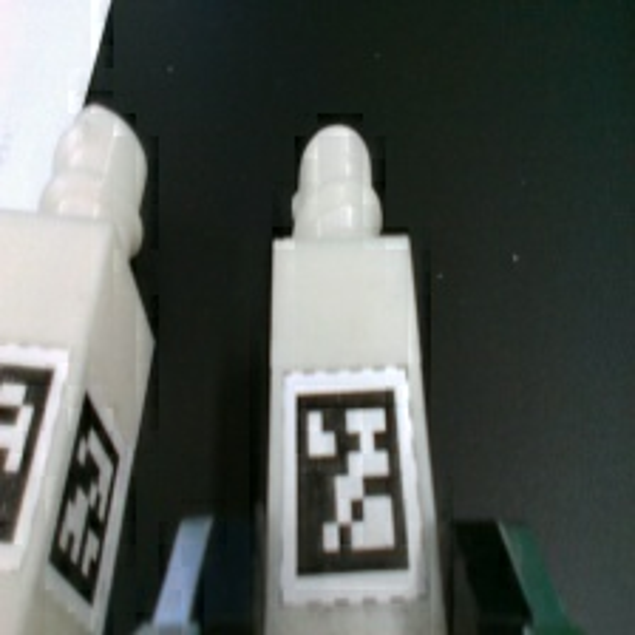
Checking point x=49, y=321 against point x=171, y=412, the one with less depth is point x=49, y=321.
The depth of point x=520, y=454 is 4.6 inches.
The estimated depth of point x=588, y=55 from the camera is 6.6 inches.
